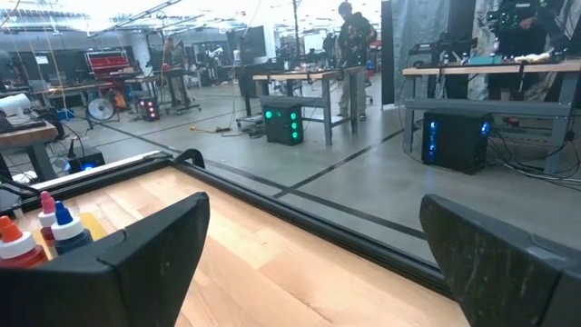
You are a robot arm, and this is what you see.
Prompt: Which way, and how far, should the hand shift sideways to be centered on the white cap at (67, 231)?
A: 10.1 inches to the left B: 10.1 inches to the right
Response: A

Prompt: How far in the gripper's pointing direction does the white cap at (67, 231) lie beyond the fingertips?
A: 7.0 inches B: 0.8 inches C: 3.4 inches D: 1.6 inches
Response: A

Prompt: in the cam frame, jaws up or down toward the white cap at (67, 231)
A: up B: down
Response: B

